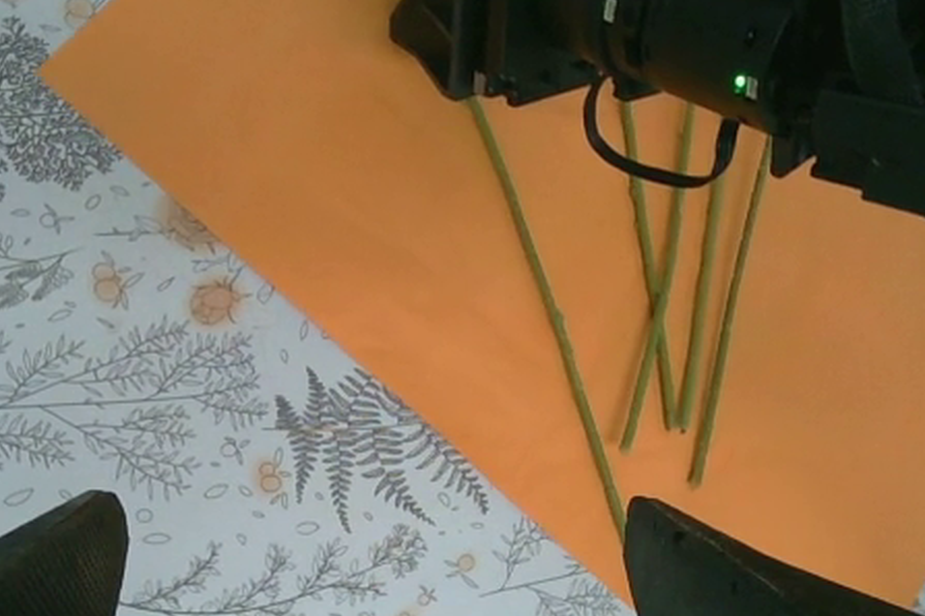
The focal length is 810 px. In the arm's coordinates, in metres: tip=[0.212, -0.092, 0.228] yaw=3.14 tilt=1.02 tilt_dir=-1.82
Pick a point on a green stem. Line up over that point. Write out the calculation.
Green stem: pixel (741, 261)
Where the gripper would land: (187, 498)
Offset right in the image ≈ 0.309 m
Offset up in the image ≈ 0.135 m
Image right, in the arm's axes = (cos(yaw), sin(yaw)) = (cos(3.14), sin(3.14)) = (-1.000, 0.002)
Image up, in the arm's axes = (-sin(yaw), cos(yaw)) = (-0.002, -1.000)
Move = offset right × image right + offset up × image up = 0.309 × (-1.000, 0.002) + 0.135 × (-0.002, -1.000) = (-0.309, -0.134) m
Target = tip + move = (0.212, -0.092) + (-0.309, -0.134) = (-0.097, -0.226) m
Distance to move = √((-0.309)² + (-0.134)²) = 0.337 m
Lined up before moving (within 0.02 m)? 0.337 ≥ 0.02, so no
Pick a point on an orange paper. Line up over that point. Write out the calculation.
Orange paper: pixel (251, 81)
Where the gripper would land: (187, 498)
Offset right in the image ≈ 0.022 m
Offset up in the image ≈ 0.189 m
Image right, in the arm's axes = (cos(yaw), sin(yaw)) = (cos(3.14), sin(3.14)) = (-1.000, 0.002)
Image up, in the arm's axes = (-sin(yaw), cos(yaw)) = (-0.002, -1.000)
Move = offset right × image right + offset up × image up = 0.022 × (-1.000, 0.002) + 0.189 × (-0.002, -1.000) = (-0.022, -0.189) m
Target = tip + move = (0.212, -0.092) + (-0.022, -0.189) = (0.190, -0.281) m
Distance to move = √((-0.022)² + (-0.189)²) = 0.190 m
Lined up before moving (within 0.02 m)? 0.190 ≥ 0.02, so no
